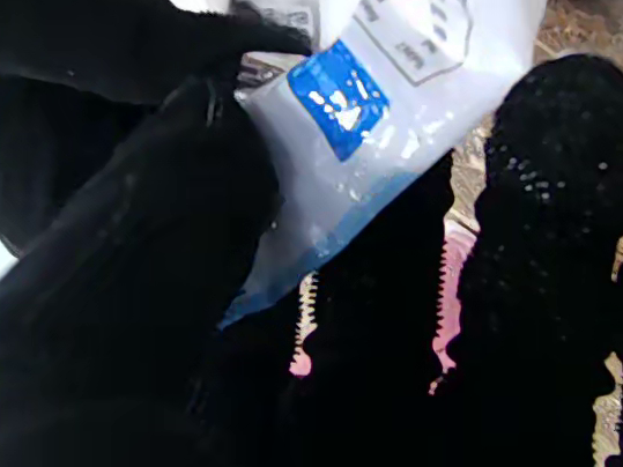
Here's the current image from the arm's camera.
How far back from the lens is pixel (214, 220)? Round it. 0.07m
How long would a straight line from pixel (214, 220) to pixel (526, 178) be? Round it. 0.04m
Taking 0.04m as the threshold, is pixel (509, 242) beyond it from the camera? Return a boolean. True
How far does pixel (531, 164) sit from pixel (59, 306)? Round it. 0.06m
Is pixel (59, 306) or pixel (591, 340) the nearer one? Pixel (59, 306)
